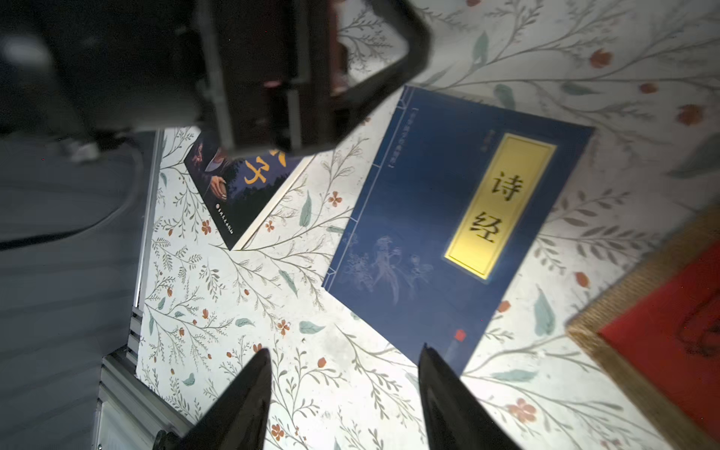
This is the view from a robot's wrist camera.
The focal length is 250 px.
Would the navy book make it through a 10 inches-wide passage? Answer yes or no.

Yes.

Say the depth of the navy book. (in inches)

~7.9 inches.

